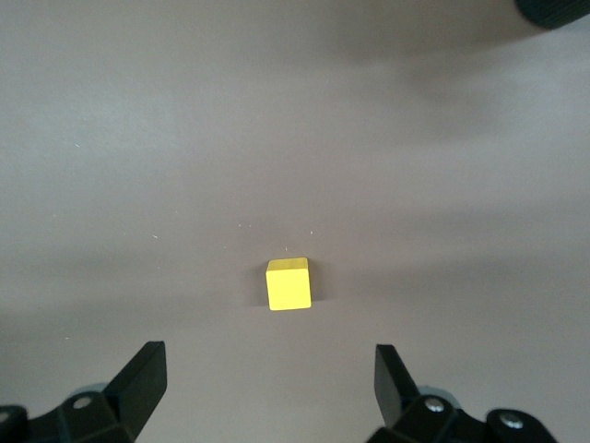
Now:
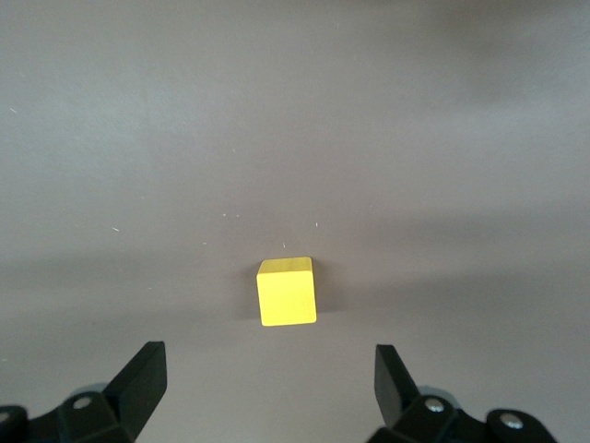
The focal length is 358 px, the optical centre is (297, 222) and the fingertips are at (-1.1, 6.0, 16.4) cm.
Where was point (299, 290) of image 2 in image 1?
[298, 283]
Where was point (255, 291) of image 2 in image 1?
[265, 284]
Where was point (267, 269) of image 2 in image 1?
[274, 267]
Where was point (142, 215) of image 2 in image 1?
[175, 225]
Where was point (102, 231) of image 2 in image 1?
[144, 237]
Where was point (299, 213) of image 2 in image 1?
[298, 224]
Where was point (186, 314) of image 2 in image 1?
[208, 302]
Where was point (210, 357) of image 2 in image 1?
[228, 336]
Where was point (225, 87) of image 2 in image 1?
[241, 127]
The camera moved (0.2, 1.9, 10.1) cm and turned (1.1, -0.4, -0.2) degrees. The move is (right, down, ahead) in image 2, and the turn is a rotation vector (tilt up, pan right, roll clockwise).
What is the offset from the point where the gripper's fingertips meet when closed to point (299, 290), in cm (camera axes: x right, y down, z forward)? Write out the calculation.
Same point in image 1: (298, 283)
Lens distortion: small
Without the rotation = (298, 283) rotated by (-1.1, 0.4, 0.2) degrees = (300, 290)
Parallax in x = 300 - 299 = 1 px, too small to triangulate
Depth ≈ 30.9 cm
Right of the camera = (x - centre x) * depth / focal length = (299 - 297) * 30.9 / 358 = 0.2 cm
Down from the camera = (y - centre y) * depth / focal length = (290 - 222) * 30.9 / 358 = 5.9 cm
Offset = (right, down, depth) - fingertips = (0.2, 5.9, 30.9) - (-1.1, 6.0, 16.4) = (1.3, -0.1, 14.5) cm
Would the fingertips close on that exact spot? no
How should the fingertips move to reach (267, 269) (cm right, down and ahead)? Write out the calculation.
Same point in image 1: (274, 267)
Lens distortion: small
Without the rotation = (274, 267) rotated by (-1.1, 0.4, 0.2) degrees = (276, 274)
Parallax in x = 276 - 267 = 9 px, too small to triangulate
Depth ≈ 32.5 cm
Right of the camera = (x - centre x) * depth / focal length = (267 - 297) * 32.5 / 358 = -2.7 cm
Down from the camera = (y - centre y) * depth / focal length = (269 - 222) * 32.5 / 358 = 4.3 cm
Offset = (right, down, depth) - fingertips = (-2.7, 4.3, 32.5) - (-1.1, 6.0, 16.4) = (-1.6, -1.7, 16.1) cm
Would the fingertips close on that exact spot? no
